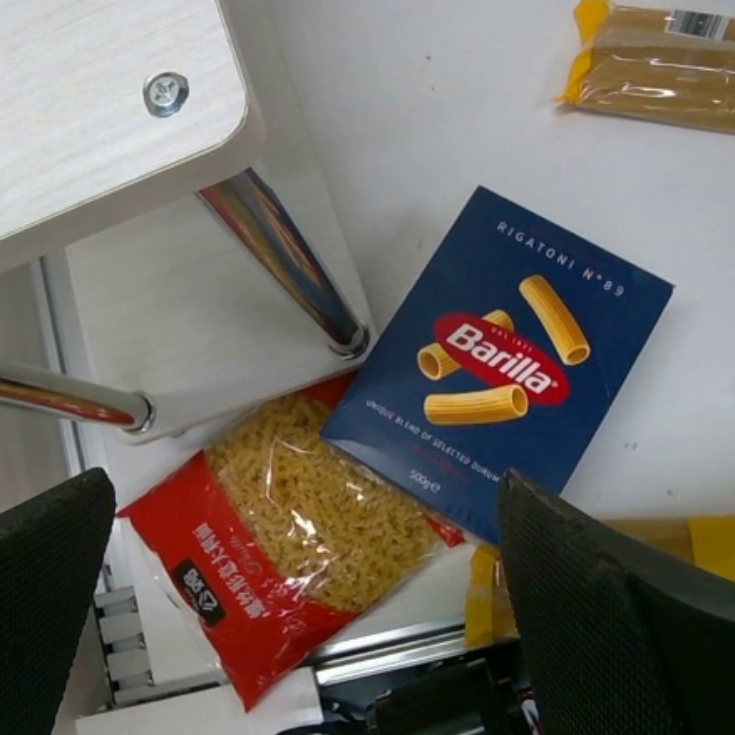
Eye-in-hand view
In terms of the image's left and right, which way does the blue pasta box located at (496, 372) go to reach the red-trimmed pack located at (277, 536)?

Left.

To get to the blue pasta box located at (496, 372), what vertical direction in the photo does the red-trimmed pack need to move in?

Up.

